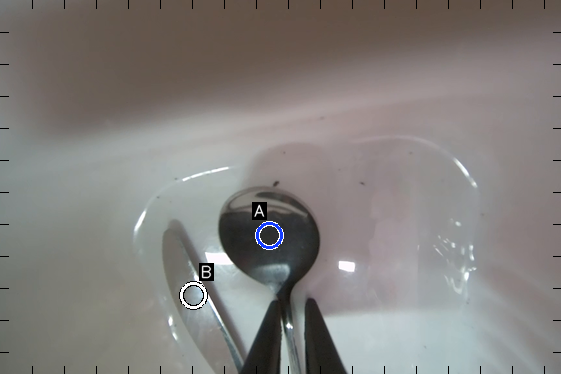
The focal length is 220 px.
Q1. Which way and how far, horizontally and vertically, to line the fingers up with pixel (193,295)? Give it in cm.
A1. 4.3 centimetres to the left, 0.5 centimetres up

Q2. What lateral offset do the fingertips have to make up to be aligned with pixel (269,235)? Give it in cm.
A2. 0.8 centimetres to the left

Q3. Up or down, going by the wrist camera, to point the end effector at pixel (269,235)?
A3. up

